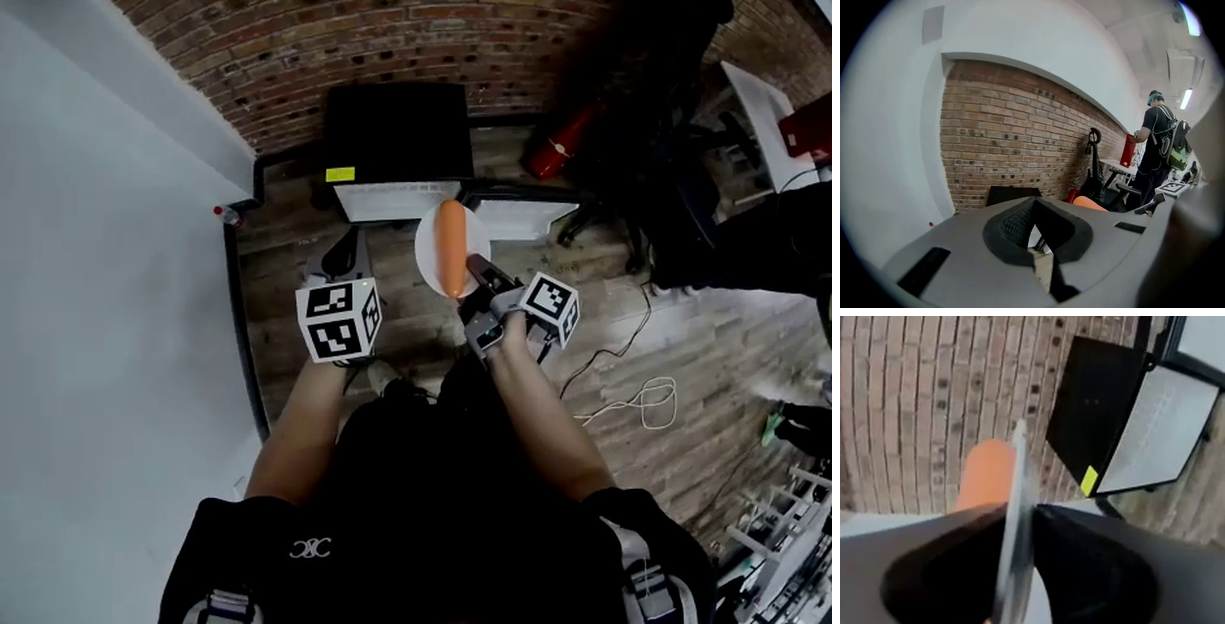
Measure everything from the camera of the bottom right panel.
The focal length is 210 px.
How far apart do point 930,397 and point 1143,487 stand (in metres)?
0.803

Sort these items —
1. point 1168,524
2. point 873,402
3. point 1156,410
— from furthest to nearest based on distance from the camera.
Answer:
point 1168,524 → point 873,402 → point 1156,410

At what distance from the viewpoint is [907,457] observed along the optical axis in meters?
0.774

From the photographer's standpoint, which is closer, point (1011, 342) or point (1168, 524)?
point (1011, 342)

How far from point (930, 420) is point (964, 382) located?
190mm

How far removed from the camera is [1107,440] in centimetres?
54.9

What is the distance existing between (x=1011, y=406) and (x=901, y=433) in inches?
16.76

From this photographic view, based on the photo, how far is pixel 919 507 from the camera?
90.6 cm

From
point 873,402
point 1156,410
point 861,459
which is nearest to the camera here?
point 1156,410

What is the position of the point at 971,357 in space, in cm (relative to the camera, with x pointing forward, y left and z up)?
(65.3, 21.4, 37.4)

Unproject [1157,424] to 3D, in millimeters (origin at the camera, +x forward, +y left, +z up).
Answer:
(556, -353, 108)

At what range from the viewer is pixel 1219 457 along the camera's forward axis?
2.181 ft

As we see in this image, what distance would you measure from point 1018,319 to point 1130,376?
45.9 cm

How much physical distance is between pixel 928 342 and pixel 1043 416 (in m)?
0.521

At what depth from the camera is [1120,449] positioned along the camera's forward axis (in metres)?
0.548

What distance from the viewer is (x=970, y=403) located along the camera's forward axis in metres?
0.740

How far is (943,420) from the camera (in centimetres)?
74.2

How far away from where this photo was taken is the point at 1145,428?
53.9cm

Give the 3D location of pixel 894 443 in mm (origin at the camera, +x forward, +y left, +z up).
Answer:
(729, 510, 70)

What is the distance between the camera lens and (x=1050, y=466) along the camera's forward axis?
1010 mm

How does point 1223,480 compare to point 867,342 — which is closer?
point 867,342

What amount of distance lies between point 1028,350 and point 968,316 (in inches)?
9.90

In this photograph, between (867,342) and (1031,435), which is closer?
(867,342)
